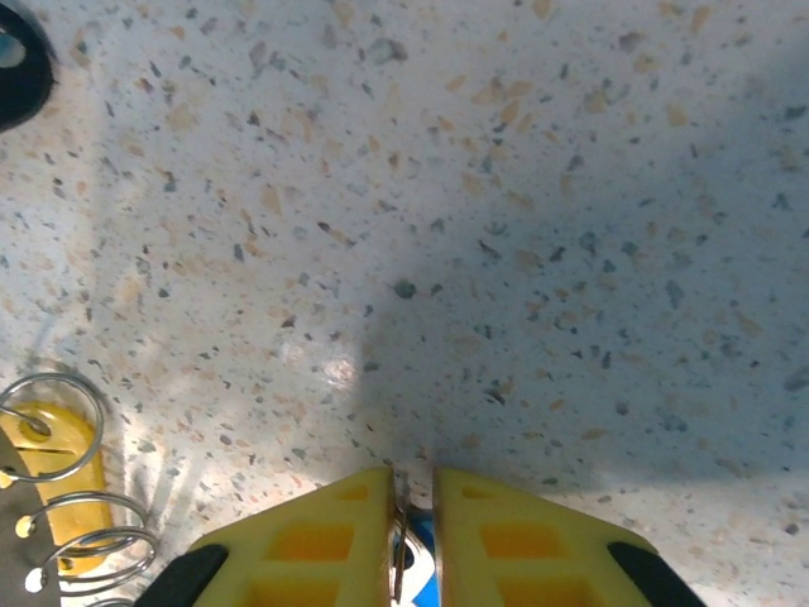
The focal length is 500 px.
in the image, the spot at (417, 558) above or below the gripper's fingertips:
below
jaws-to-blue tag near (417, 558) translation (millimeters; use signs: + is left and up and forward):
[-1, -17, -1]
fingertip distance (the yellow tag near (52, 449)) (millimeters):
82
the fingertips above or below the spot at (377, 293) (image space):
below
